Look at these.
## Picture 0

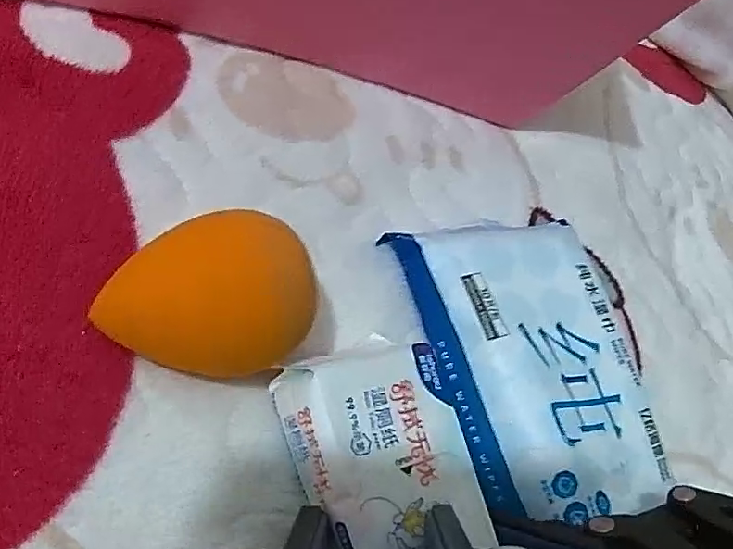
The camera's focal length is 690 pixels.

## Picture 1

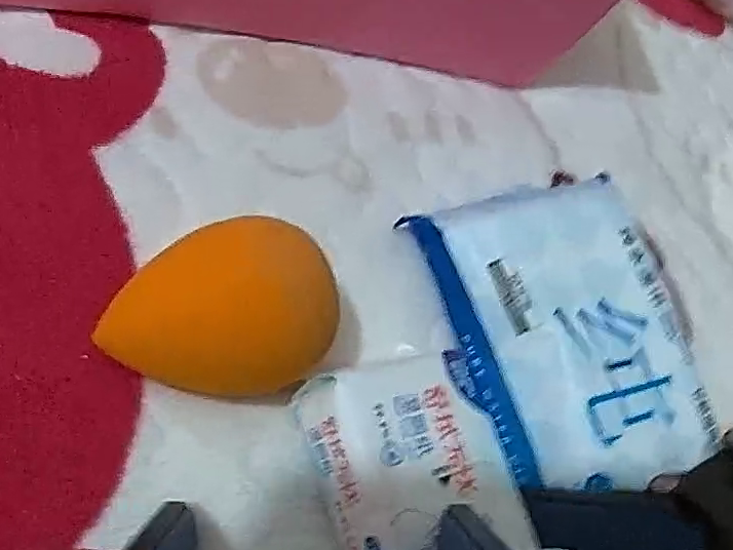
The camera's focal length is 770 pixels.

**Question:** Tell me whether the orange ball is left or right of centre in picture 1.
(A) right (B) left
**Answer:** B

